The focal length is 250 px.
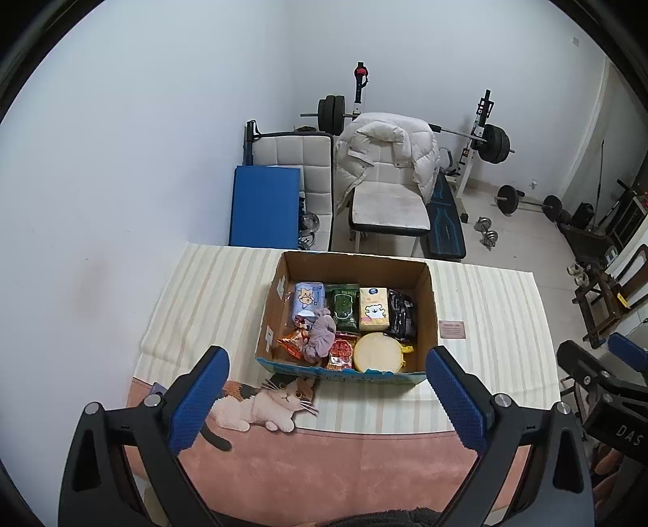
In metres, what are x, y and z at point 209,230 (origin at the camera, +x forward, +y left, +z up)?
(0.843, 0.430, 0.162)

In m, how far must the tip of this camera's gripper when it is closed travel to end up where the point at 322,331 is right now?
0.36

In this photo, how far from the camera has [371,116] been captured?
112.2 cm

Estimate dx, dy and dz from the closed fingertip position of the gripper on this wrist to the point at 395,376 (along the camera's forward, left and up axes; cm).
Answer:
(27.3, -12.5, -14.7)

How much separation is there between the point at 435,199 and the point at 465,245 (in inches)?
16.46

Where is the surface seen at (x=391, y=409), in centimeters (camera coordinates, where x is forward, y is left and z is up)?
(44.7, -13.7, -27.9)

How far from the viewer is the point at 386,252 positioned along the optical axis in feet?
5.27

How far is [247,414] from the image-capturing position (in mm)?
439

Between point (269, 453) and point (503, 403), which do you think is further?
point (269, 453)

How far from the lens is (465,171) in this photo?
172.8cm

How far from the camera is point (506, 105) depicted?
1.29m

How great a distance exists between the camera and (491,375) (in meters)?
0.47

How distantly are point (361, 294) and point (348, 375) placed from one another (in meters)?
0.19

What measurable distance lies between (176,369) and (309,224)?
87.0 cm

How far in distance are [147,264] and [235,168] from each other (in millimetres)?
593

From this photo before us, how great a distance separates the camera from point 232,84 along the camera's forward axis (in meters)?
0.72

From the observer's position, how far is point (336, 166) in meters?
1.35

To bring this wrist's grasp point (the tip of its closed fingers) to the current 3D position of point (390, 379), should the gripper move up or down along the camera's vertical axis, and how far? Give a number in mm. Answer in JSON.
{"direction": "down", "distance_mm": 164}

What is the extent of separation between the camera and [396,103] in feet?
5.22

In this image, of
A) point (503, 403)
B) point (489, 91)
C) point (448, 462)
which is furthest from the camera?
point (489, 91)

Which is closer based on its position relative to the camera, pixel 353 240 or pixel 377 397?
pixel 377 397

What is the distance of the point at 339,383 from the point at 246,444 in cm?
23.9

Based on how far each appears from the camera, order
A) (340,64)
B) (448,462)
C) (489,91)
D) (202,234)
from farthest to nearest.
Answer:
(340,64) → (489,91) → (202,234) → (448,462)

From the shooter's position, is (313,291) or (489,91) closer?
(313,291)

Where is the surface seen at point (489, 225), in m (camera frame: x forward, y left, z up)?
(1.674, -1.335, 0.401)

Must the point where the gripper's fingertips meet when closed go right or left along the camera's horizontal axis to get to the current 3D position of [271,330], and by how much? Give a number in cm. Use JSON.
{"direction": "left", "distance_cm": 11.2}

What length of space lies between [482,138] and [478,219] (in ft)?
2.34
